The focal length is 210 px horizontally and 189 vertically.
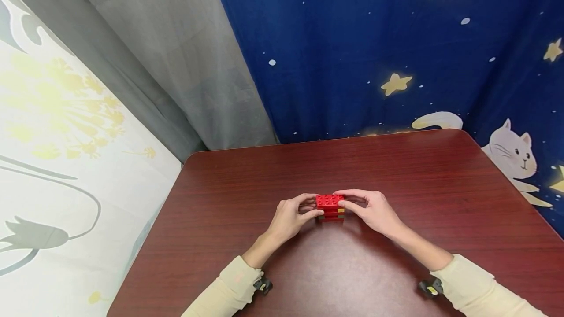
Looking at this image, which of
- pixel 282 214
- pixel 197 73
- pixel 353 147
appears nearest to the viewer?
pixel 282 214

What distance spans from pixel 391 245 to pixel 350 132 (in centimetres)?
41.1

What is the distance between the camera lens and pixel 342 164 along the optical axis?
0.665 metres

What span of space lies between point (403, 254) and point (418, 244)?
11.4 cm

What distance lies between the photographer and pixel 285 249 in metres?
0.515

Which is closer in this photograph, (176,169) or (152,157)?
(152,157)

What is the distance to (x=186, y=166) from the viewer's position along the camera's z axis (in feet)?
2.580

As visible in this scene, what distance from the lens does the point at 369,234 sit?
19.87 inches

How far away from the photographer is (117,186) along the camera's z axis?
0.574m

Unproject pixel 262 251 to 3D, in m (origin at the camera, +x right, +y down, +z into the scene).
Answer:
(-0.049, 0.208, 0.417)

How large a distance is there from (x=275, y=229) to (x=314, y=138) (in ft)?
1.391

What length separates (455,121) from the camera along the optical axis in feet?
2.164

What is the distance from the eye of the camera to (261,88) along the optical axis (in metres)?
0.598

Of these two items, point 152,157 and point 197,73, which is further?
point 152,157

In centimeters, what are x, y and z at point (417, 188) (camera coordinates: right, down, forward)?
(35.5, 9.2, 56.9)

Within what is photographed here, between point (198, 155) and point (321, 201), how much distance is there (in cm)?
57.2

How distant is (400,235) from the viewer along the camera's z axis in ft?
1.274

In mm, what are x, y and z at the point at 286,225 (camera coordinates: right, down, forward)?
(-2, 160, 442)

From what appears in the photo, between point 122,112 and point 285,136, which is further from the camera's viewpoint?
point 285,136

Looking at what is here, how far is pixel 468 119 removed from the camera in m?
0.642

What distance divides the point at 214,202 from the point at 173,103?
46.4 cm

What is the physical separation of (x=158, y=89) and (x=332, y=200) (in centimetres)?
74.3

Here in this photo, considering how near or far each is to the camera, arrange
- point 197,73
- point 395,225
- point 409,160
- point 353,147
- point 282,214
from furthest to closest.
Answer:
point 353,147 > point 409,160 > point 197,73 > point 282,214 > point 395,225
